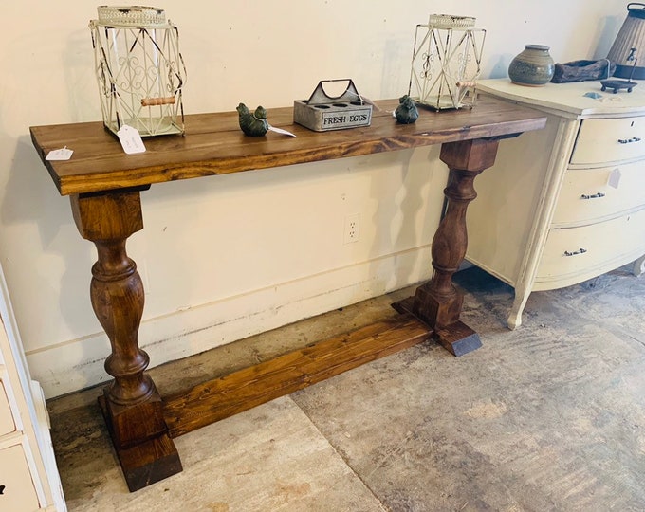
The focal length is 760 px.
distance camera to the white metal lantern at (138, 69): 2.1 meters
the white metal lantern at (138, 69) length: 0.4 meters
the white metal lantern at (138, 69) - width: 0.2 meters
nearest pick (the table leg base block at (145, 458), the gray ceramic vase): the table leg base block
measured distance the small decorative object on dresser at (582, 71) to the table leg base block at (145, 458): 2.1 meters
